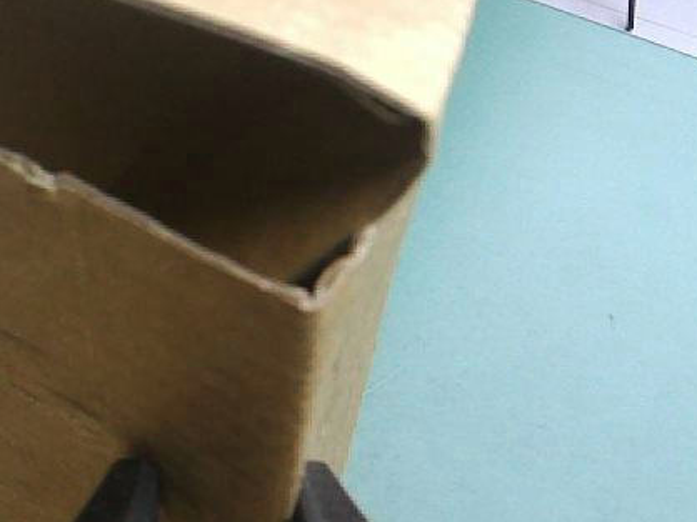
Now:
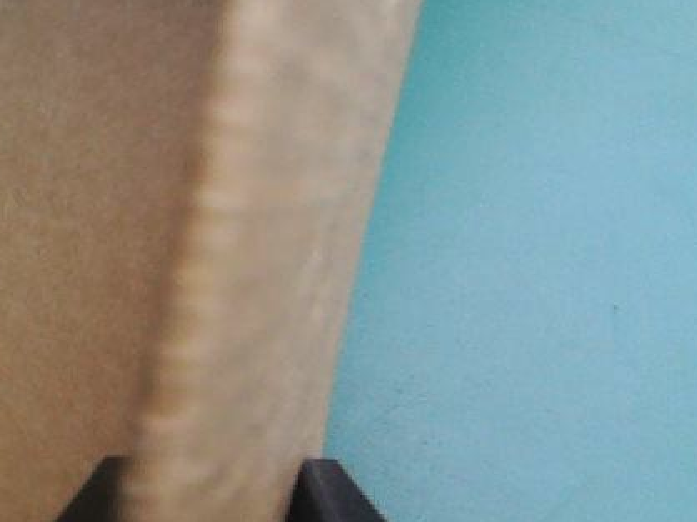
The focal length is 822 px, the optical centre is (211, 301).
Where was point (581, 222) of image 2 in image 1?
[566, 229]
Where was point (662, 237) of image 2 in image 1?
[661, 253]
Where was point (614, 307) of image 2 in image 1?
[617, 318]
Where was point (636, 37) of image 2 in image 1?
[602, 76]
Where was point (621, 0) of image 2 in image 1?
[582, 46]
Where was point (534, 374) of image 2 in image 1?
[529, 382]
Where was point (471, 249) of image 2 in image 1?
[439, 241]
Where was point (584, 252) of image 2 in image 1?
[574, 259]
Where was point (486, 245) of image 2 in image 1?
[457, 240]
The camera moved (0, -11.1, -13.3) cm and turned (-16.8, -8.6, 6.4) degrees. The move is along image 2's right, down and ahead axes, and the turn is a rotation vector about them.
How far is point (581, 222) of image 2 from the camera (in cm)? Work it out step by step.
Same point in image 1: (566, 229)
Lens distortion: small
With the camera's turn undone = (566, 229) rotated by (16.8, 8.6, -6.4) degrees = (736, -101)
Disparity in y = -101 - 222 = -323 px
Pixels from centre = -101 - 301 = -402 px
Depth = (focal length * move down - pixels from centre * move ahead) / disparity = (822 * (-11.1) - (-402) * (-13.3)) / (-323) = (-9124.2 - 5346.6) / (-323) = -14470.8 / (-323) = 44.8 cm
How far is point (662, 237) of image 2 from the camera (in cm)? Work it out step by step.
Same point in image 1: (661, 253)
Lens distortion: small
With the camera's turn undone = (661, 253) rotated by (16.8, 8.6, -6.4) degrees = (858, -89)
Disparity in y = -89 - 237 = -326 px
Pixels from centre = -89 - 301 = -390 px
Depth = (focal length * move down - pixels from centre * move ahead) / disparity = (822 * (-11.1) - (-390) * (-13.3)) / (-326) = (-9124.2 - 5187) / (-326) = -14311.2 / (-326) = 43.9 cm
